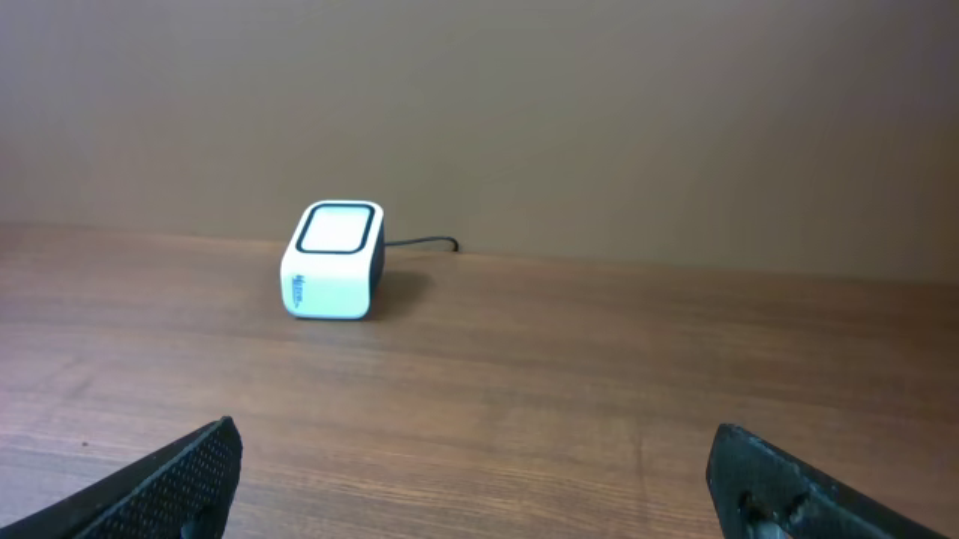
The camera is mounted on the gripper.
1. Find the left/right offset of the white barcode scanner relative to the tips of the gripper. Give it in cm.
14.3 to the left
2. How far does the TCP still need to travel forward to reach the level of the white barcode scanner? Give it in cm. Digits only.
36.2
